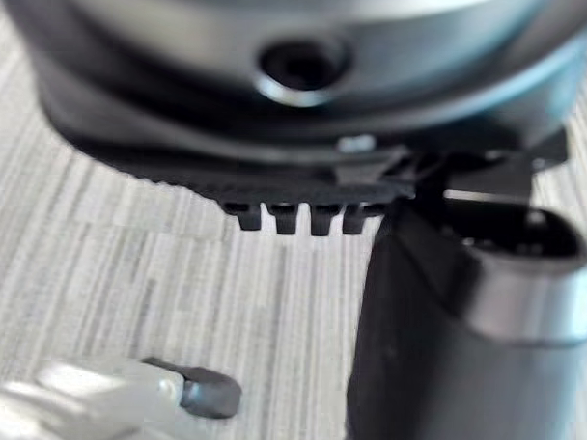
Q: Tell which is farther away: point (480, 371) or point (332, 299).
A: point (332, 299)
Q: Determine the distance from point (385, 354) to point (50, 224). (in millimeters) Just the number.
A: 691
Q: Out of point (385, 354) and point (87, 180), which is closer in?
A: point (385, 354)
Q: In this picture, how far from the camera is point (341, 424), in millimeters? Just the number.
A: 502
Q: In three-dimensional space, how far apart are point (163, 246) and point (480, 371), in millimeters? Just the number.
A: 594
